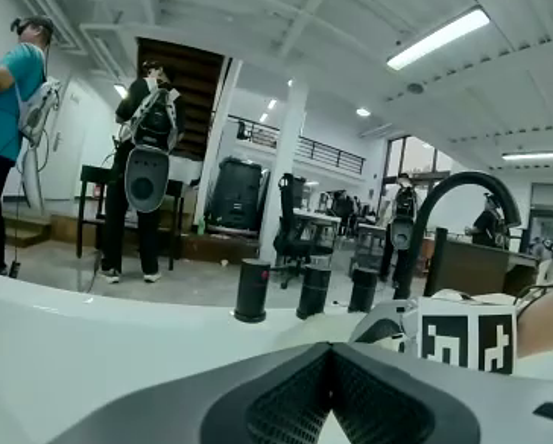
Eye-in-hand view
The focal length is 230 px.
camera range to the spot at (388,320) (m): 0.20
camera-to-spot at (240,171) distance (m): 2.98
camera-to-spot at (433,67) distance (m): 2.02
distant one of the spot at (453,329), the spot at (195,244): spot at (195,244)
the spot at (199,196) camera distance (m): 2.79
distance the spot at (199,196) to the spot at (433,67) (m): 3.25
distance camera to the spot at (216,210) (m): 2.96
